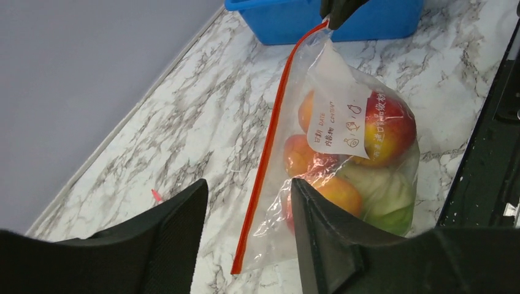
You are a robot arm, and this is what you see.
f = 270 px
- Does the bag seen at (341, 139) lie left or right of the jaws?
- right
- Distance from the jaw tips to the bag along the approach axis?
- 7.4 cm
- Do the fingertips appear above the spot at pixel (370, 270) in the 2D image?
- yes
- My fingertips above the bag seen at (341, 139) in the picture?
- no
